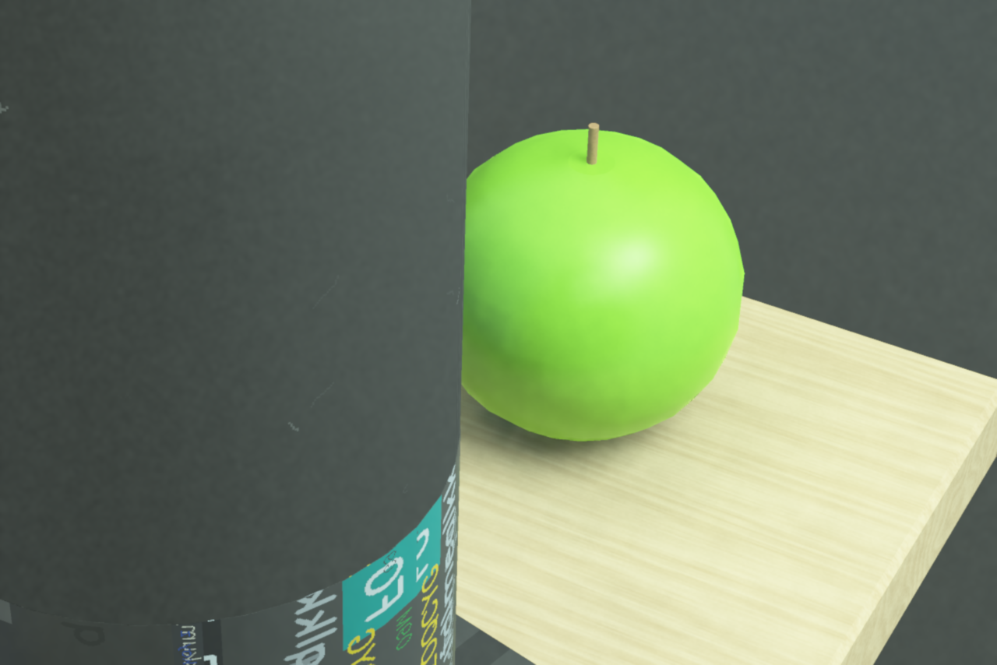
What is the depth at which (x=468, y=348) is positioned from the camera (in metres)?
0.593

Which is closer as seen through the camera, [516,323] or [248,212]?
[248,212]

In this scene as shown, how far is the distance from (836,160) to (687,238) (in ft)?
1.174

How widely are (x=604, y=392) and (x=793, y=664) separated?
0.255 feet

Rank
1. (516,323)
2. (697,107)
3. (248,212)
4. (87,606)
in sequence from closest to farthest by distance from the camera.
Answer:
(248,212)
(87,606)
(516,323)
(697,107)

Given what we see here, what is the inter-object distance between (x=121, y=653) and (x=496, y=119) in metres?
0.669

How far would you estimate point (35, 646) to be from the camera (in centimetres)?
34.9

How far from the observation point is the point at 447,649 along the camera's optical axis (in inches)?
15.49

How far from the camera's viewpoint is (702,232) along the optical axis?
1.939 ft

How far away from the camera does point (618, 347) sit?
22.85 inches

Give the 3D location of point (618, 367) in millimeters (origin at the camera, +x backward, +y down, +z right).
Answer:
(-583, 8, 28)

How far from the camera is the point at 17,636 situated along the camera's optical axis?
350 millimetres

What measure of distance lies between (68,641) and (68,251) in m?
0.067

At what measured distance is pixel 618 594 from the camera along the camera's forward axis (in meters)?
0.580

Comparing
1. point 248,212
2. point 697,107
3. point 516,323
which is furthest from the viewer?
point 697,107

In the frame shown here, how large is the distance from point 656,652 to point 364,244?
0.264m

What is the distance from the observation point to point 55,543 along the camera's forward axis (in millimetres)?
336

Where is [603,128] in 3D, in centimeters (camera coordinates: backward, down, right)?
(-97.7, -8.0, 4.1)

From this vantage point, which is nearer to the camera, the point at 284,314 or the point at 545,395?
the point at 284,314

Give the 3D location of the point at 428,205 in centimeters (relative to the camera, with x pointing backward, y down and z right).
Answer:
(-33.0, -1.7, -0.9)

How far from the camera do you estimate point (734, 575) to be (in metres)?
0.586

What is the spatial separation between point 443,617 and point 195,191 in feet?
0.353
